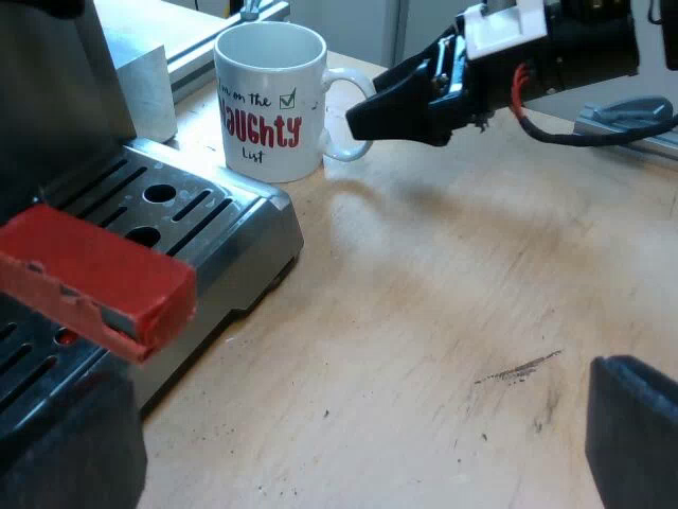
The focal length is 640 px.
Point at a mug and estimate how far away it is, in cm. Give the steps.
Location: (271, 101)
Edges: (288, 22), (304, 176)
Size in pixels = √((304 − 288)² + (176 − 22)²) = 155 px
Actual size ≈ 11.8 cm
Depth = focal length × actual size / size in pixels = 640 × 11.8 / 155 = 48.7 cm
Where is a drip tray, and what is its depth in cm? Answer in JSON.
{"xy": [212, 207], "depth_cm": 38.3}
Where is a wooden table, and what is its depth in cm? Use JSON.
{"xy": [445, 317], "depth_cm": 40.7}
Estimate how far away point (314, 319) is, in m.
0.399
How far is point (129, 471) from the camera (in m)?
0.116
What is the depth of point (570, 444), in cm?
34.4
